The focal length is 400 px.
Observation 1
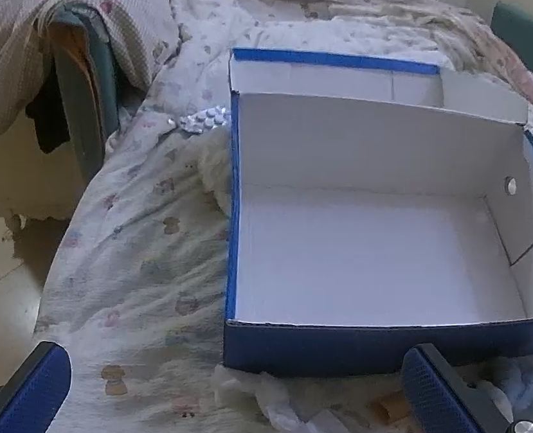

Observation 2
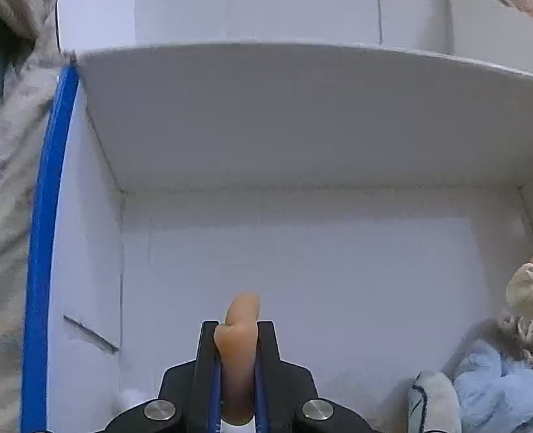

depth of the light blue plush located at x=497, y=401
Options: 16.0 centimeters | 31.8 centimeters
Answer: 16.0 centimeters
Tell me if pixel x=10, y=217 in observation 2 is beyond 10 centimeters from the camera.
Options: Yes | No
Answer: Yes
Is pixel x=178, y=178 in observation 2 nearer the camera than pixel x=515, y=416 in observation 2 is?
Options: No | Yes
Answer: No
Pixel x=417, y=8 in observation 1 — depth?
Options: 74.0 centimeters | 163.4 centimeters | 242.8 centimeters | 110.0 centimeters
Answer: 110.0 centimeters
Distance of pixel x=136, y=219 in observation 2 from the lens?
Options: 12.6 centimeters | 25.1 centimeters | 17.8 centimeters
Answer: 25.1 centimeters
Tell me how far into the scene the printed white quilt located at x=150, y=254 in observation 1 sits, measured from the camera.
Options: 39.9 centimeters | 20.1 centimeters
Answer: 39.9 centimeters
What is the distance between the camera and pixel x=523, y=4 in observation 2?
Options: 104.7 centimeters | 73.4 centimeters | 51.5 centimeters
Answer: 73.4 centimeters
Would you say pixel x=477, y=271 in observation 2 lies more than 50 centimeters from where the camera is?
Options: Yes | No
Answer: No
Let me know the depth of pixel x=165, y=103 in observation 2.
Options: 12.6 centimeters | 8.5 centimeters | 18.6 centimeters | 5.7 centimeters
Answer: 18.6 centimeters
